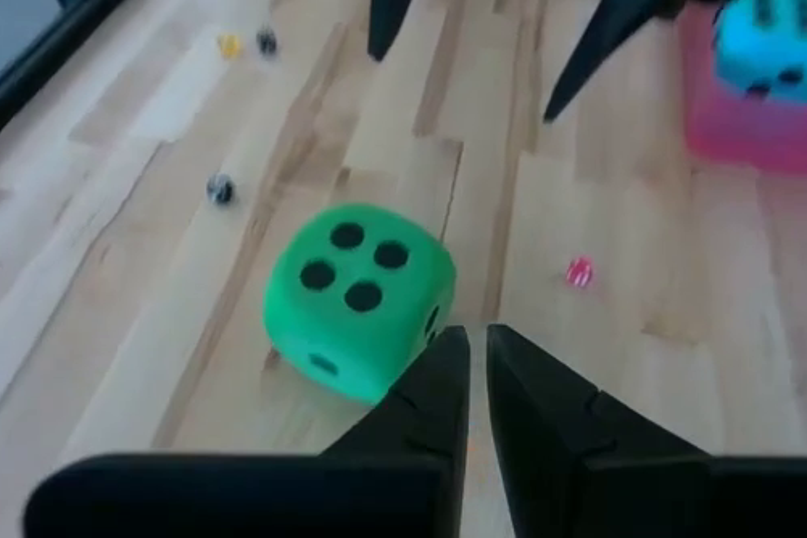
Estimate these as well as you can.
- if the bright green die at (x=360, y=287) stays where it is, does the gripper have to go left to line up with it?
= Yes
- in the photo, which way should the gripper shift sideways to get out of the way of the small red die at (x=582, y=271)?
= left
